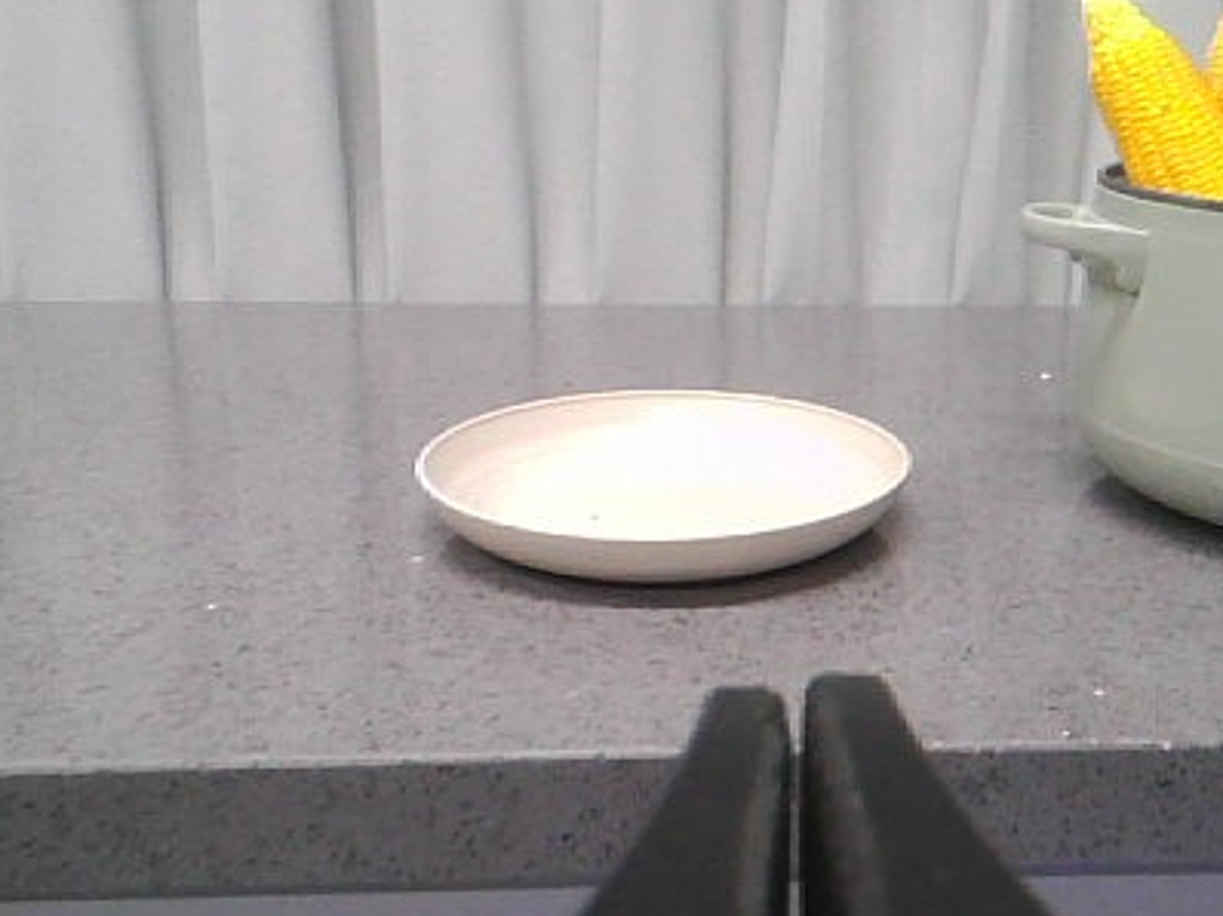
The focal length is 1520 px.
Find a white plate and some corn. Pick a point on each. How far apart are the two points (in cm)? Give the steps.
White plate: at (616, 487), depth ≈ 63.0 cm
Corn: at (1169, 124), depth ≈ 62.9 cm
Offset in the image plane ≈ 27.3 cm
Depth offset = 63.0 - 62.9 = 0.1 cm
Distance = √(offset in the image plane² + depth offset²) = √(27.3² + 0.1²) = 27.3 cm
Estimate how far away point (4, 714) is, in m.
0.448
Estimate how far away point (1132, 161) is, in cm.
64.3
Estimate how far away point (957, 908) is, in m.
0.083
